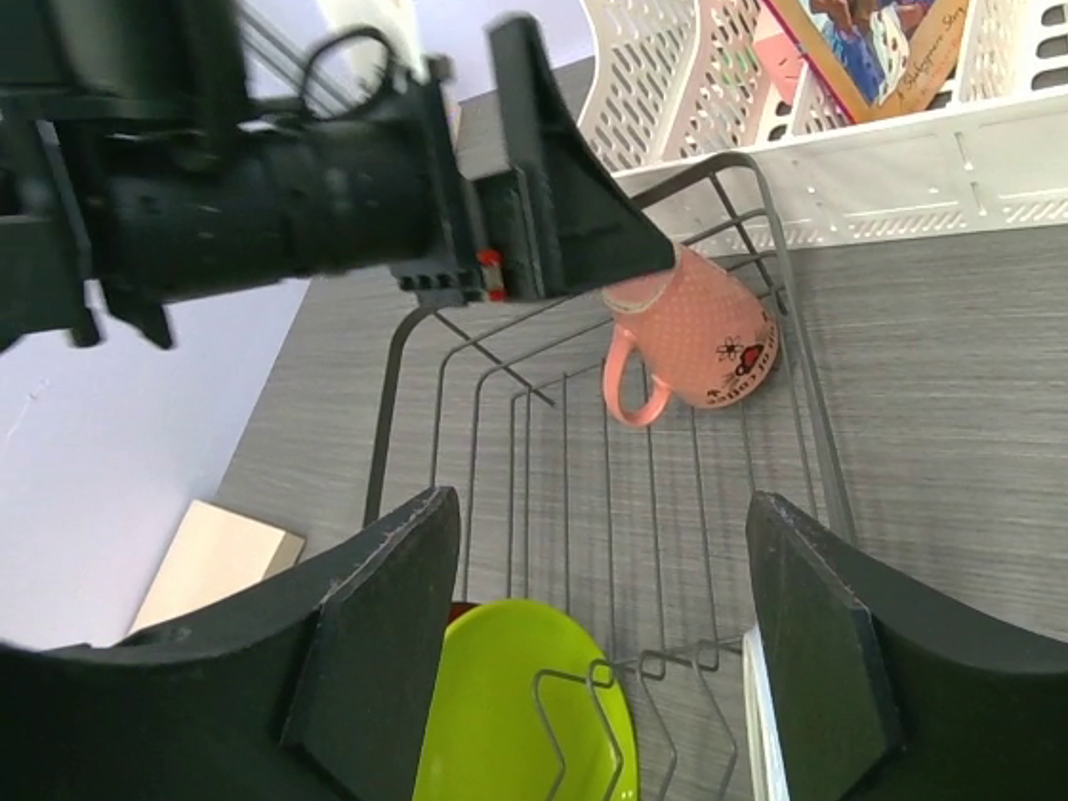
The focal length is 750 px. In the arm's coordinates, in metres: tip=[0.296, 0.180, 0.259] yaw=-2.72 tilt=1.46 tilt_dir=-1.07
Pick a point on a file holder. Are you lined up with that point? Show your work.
File holder: at (990, 155)
Going straight down, the gripper lands at: (923, 710)
Offset right in the picture ≈ 0.095 m
Offset up in the picture ≈ 0.222 m
Picture right, in the arm's axes = (cos(yaw), sin(yaw)) = (cos(-2.72), sin(-2.72)) = (-0.912, -0.409)
Picture up, in the arm's axes = (-sin(yaw), cos(yaw)) = (0.409, -0.912)
Move = offset right · picture right + offset up · picture up = 0.095 · (-0.912, -0.409) + 0.222 · (0.409, -0.912) = (0.004, -0.241) m
Goal = tip + move = (0.296, 0.180) + (0.004, -0.241) = (0.300, -0.061) m
Distance to move = √(0.004² + (-0.241)²) = 0.241 m
Lined up (within 0.02 m)? 0.241 ≥ 0.02, so no
